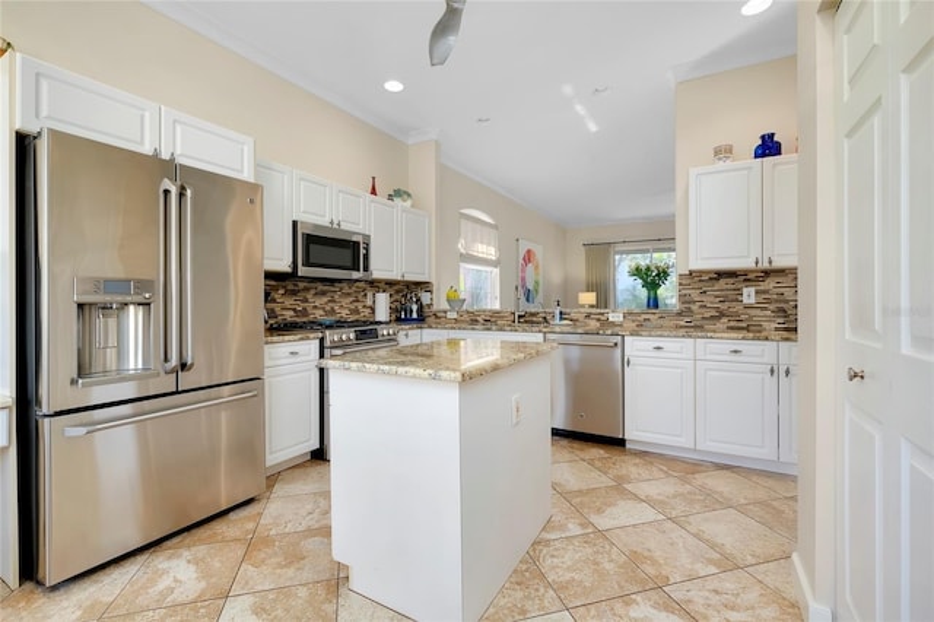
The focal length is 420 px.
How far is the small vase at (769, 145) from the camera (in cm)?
289.1
